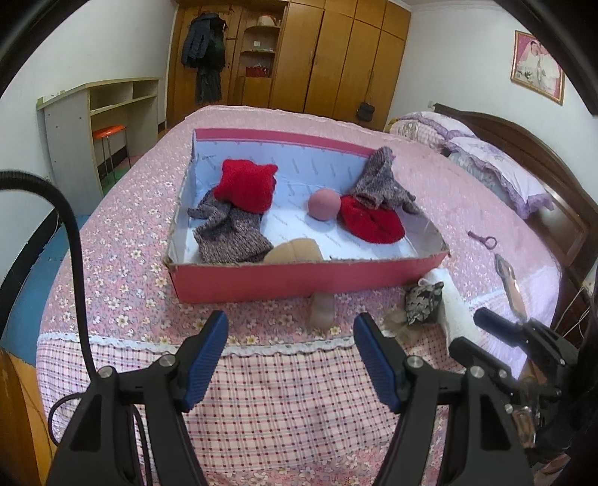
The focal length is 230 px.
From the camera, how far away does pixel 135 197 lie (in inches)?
10.01

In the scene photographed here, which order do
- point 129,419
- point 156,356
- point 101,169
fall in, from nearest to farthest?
point 129,419, point 156,356, point 101,169

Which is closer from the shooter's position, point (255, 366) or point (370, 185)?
point (255, 366)

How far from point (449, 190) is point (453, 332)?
2.035 feet

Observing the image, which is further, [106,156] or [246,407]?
[106,156]

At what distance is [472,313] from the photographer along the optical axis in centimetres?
21.3

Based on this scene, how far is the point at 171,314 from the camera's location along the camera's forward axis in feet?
0.536

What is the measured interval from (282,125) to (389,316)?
0.791 metres

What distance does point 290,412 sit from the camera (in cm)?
13.5

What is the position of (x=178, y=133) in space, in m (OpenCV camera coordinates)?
(-0.319, -0.356, 0.546)

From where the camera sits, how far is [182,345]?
0.081 meters

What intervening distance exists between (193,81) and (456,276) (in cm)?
339.1

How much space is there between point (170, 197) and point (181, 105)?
3.203 metres

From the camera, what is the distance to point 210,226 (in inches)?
7.78

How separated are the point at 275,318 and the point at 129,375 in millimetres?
129

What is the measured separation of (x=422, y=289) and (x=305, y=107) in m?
2.767

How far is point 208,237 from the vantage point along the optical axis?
0.643 ft

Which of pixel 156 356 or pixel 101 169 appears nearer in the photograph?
pixel 156 356

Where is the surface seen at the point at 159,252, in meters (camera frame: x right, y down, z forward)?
(-0.125, -0.003, 0.197)

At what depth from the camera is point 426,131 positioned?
3.930 feet

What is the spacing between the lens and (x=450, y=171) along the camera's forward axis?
0.833m

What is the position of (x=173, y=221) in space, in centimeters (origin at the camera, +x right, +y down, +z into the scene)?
(-9.0, -2.7, 16.3)

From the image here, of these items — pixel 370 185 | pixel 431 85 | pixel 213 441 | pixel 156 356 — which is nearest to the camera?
pixel 213 441
